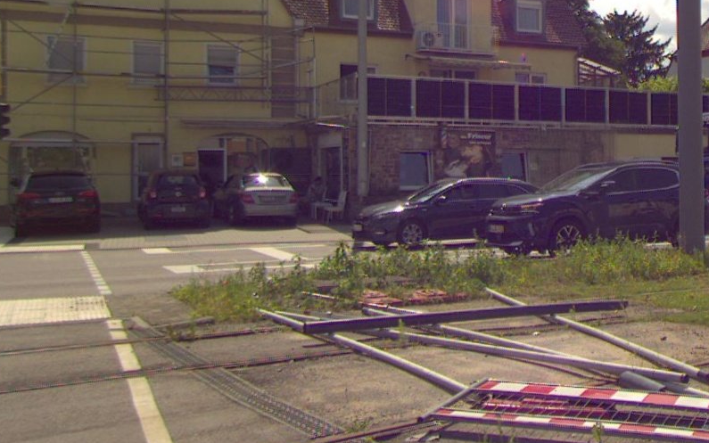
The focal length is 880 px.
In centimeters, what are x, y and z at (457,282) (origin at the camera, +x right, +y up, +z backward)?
(125, -71, -1075)

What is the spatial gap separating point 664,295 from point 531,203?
4.92 m

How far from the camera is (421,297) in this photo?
10078 mm

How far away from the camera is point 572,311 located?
9.18m

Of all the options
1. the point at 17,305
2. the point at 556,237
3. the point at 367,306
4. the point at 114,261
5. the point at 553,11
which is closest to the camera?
the point at 367,306

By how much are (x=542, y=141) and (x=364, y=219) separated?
1160cm

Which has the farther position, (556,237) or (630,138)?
(630,138)

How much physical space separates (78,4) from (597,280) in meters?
22.5

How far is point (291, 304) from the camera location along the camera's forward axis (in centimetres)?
962

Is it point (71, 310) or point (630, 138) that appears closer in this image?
point (71, 310)

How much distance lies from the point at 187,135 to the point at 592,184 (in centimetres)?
1823

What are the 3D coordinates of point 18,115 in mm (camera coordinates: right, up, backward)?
(-9885, 3151, -28975)

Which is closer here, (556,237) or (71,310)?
(71,310)

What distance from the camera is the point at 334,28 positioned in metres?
31.6

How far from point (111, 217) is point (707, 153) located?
16507 millimetres

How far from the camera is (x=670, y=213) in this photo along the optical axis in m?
15.5

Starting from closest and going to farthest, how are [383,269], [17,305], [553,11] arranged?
[17,305]
[383,269]
[553,11]

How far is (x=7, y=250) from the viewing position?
1879 cm

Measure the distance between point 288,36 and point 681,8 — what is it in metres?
19.0

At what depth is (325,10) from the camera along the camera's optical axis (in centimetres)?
3153

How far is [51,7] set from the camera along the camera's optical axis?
95.3 feet

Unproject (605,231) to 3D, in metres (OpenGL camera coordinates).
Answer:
(3.95, -0.18, -13.46)

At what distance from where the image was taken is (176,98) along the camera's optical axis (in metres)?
30.2
